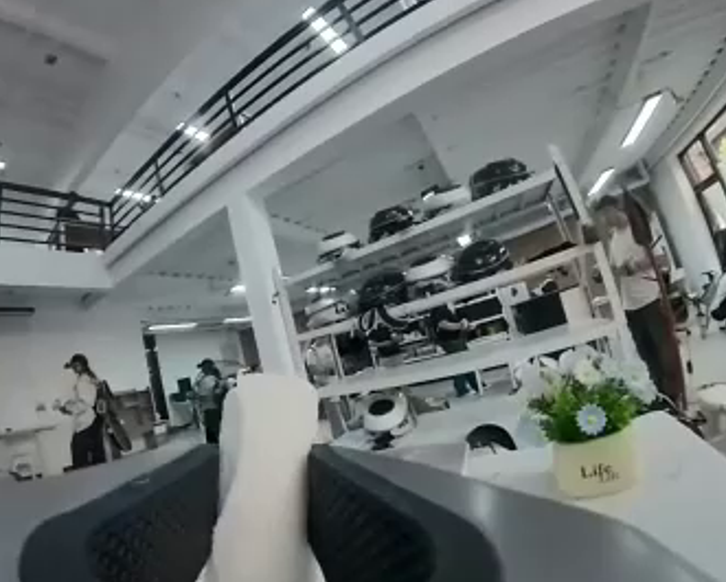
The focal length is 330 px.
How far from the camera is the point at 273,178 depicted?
2.37 metres

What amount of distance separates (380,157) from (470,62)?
1.39m

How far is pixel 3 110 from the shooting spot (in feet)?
10.28

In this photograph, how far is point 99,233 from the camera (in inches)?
139.23

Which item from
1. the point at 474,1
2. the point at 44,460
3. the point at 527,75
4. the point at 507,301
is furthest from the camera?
the point at 507,301

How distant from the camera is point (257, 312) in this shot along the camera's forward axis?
2362 mm

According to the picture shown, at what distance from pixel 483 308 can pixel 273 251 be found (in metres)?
5.09

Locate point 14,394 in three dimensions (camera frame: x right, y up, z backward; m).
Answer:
(-4.464, -1.466, -2.733)

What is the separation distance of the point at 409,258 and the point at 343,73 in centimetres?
144.4

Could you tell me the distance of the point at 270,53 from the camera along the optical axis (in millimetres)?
2517

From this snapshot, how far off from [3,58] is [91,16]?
165.0 cm

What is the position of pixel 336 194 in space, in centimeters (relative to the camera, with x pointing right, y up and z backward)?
(-25.5, 103.0, -348.7)

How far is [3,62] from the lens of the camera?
8.204ft

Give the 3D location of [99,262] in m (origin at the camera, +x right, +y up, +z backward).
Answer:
(-3.323, 0.366, -3.362)

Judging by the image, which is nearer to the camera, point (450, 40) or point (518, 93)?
point (450, 40)

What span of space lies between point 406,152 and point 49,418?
5.58 meters

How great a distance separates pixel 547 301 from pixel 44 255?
5.03 metres

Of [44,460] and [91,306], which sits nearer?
[44,460]

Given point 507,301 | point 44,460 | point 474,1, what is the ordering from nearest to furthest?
point 474,1 → point 44,460 → point 507,301

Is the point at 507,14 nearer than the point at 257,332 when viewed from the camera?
Yes

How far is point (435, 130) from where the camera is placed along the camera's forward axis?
8.671 ft

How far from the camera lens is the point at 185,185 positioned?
8.543 feet

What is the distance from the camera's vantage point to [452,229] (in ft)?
7.17
